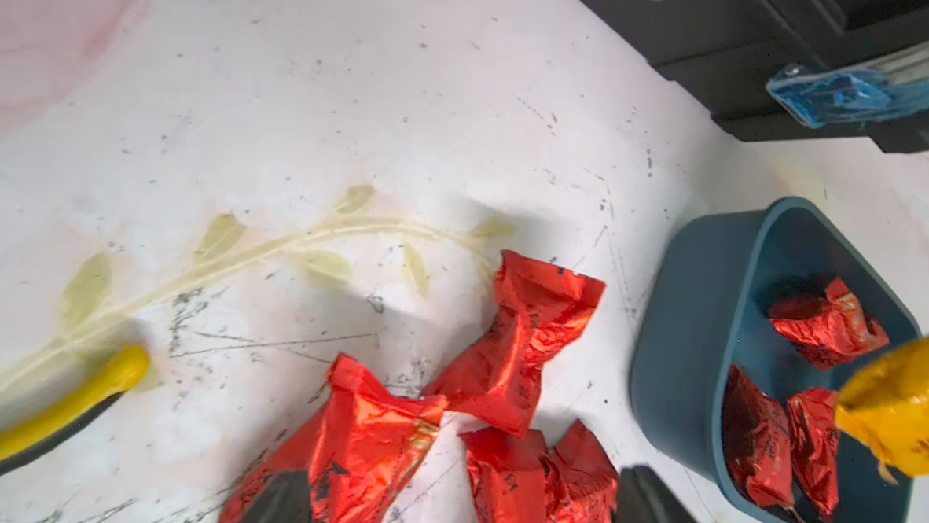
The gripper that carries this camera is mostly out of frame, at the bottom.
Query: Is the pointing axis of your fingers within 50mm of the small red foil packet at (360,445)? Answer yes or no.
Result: No.
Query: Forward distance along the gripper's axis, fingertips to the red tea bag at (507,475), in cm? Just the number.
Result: 9.9
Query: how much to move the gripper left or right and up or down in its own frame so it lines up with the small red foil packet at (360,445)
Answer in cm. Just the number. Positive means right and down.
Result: (-3.7, +7.4)
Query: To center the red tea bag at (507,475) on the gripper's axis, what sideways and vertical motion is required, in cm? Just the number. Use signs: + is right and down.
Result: (+2.0, +12.5)
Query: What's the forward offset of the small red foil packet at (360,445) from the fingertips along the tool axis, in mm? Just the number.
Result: 72
